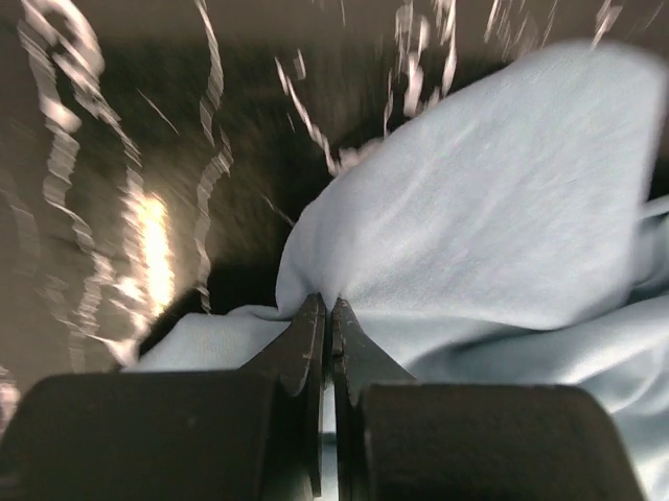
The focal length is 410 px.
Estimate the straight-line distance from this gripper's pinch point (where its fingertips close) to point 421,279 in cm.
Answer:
3.8

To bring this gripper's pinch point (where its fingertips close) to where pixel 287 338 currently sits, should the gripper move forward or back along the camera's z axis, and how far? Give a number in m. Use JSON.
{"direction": "back", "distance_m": 0.050}

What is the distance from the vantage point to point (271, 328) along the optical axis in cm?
15.3

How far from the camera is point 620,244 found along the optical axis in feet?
0.582

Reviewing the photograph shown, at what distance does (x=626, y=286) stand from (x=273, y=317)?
159 mm

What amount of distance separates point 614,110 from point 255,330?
0.163 meters

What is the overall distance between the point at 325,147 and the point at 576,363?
0.458 feet

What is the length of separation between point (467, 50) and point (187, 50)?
0.346 feet

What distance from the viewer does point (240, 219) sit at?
164 mm

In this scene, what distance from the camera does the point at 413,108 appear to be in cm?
16.2

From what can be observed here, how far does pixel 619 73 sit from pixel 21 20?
0.694 feet

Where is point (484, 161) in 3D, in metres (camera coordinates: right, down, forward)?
(0.057, -0.036, 0.156)

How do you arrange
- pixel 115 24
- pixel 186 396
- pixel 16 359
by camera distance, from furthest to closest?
1. pixel 16 359
2. pixel 115 24
3. pixel 186 396

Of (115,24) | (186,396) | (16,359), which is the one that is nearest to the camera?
(186,396)

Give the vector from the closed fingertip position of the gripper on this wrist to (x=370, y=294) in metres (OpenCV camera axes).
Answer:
(0.015, -0.004, 0.005)

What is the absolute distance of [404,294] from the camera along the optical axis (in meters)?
0.159

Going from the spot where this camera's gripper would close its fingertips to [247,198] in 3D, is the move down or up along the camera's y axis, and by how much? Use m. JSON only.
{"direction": "up", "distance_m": 0.041}

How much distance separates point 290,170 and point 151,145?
0.052 meters

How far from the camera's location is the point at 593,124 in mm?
159

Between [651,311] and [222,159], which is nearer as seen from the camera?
[222,159]

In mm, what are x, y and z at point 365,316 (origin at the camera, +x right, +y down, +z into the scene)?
(11, 24, 158)

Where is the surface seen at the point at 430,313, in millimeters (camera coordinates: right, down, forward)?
(38, 24, 165)

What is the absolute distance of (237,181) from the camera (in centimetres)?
15.9

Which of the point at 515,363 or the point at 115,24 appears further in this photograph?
the point at 515,363

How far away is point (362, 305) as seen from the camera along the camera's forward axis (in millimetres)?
154

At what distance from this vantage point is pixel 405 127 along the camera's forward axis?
0.491ft
